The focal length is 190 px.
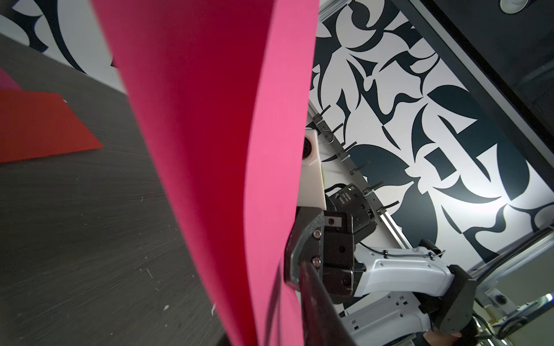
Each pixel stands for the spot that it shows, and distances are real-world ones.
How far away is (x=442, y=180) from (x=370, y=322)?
1.820 feet

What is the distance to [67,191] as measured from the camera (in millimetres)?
276

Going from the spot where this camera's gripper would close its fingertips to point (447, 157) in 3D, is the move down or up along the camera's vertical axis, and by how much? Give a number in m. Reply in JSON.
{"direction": "up", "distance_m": 0.082}

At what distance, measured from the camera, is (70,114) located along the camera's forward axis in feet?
1.124

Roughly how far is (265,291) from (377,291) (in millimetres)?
288

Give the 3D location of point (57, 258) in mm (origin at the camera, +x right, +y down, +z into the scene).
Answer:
(-263, 101, 227)

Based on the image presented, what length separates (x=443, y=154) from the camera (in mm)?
681

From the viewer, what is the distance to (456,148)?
67.7 centimetres

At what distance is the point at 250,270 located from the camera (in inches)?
2.62

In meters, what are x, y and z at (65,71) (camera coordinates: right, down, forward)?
(-0.448, -0.186, 0.401)

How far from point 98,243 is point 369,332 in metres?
0.460

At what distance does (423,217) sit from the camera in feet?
2.206

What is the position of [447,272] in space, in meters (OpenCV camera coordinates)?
(0.263, 0.158, 0.307)

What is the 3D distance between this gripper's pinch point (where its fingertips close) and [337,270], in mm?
88

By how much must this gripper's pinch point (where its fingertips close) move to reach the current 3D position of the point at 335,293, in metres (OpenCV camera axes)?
(0.044, 0.046, 0.062)

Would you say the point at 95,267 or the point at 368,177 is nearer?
the point at 95,267

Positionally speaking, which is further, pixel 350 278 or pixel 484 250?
pixel 484 250

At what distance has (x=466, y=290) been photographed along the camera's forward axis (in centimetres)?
30.1

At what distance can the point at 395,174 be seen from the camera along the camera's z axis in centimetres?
69.7

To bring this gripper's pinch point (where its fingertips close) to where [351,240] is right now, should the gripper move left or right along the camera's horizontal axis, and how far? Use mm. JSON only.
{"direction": "right", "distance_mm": 63}

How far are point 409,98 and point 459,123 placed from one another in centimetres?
18.4

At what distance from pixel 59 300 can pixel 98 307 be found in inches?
1.57

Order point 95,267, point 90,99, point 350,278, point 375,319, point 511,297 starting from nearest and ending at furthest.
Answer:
1. point 350,278
2. point 95,267
3. point 375,319
4. point 90,99
5. point 511,297

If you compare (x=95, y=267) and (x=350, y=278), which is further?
(x=95, y=267)

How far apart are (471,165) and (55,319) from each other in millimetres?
1013

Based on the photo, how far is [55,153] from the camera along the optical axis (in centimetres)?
28.7

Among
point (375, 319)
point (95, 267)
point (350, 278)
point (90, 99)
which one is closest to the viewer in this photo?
point (350, 278)
